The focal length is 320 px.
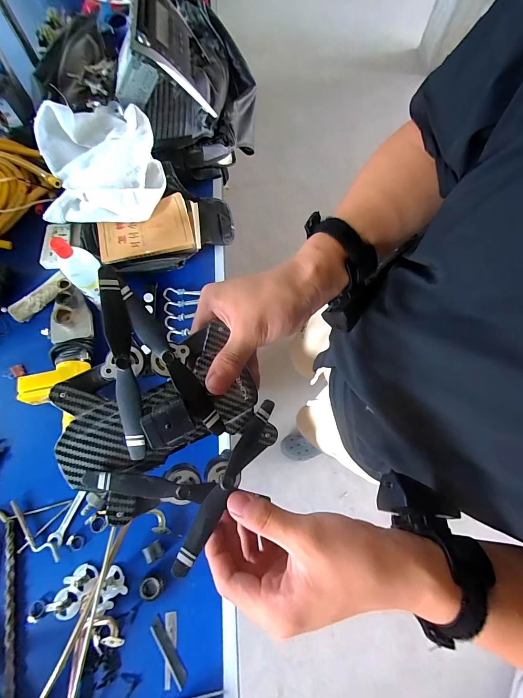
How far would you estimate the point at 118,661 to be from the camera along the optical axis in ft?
1.635

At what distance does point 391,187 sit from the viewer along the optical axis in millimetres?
301

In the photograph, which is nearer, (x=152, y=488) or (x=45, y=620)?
(x=152, y=488)

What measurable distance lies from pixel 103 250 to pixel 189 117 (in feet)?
1.454

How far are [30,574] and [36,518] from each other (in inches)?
3.33

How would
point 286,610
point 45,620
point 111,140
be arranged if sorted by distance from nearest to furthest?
point 286,610, point 45,620, point 111,140

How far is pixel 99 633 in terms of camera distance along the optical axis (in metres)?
0.501

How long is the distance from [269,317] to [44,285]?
0.648m

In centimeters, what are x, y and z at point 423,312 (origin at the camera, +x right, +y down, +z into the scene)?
(13.5, -3.1, 26.4)

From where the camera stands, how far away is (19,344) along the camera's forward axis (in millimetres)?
671

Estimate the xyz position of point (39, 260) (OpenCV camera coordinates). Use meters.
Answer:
(-0.508, -0.202, 0.725)

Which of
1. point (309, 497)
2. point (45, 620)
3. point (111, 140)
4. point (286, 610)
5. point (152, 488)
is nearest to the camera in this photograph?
point (286, 610)

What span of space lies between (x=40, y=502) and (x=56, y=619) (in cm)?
18.6

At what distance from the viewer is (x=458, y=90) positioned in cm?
26.2

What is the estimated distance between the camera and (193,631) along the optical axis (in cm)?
51.9

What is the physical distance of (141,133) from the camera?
77.2cm

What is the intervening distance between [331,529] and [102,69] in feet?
3.804

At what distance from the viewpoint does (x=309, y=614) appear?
0.643 feet

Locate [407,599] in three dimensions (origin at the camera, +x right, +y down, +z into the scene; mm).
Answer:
(93, 160, 202)

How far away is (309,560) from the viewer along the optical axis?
0.203m

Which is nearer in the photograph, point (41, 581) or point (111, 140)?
point (41, 581)

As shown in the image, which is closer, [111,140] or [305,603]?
[305,603]

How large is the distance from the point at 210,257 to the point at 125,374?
564 mm
